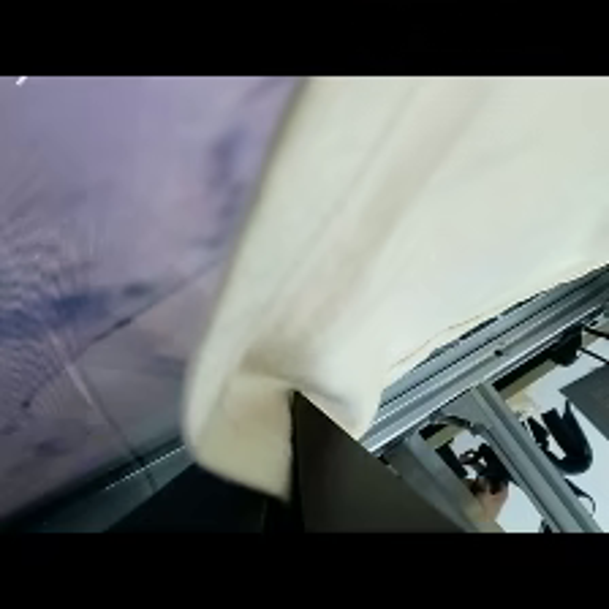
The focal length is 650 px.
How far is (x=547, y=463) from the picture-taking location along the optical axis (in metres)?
0.434

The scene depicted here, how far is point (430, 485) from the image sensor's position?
53.3 cm

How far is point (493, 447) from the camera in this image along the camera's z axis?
17.53 inches

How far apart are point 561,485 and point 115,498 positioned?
29.9 centimetres

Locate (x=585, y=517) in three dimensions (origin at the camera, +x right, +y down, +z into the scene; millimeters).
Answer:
(193, 130, 417)

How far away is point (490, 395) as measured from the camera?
46.0cm

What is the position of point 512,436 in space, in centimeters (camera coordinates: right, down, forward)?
(15.5, 8.3, 44.2)

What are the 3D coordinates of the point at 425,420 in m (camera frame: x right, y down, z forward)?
(0.098, 0.073, 0.450)

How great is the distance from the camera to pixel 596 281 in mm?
491

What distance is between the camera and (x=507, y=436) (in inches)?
17.45

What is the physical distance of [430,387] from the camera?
44.2cm

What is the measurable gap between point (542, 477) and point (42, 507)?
31.8cm

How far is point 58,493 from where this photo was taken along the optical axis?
10.03 inches

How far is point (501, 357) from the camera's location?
476mm

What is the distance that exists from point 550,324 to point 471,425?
11.0 centimetres
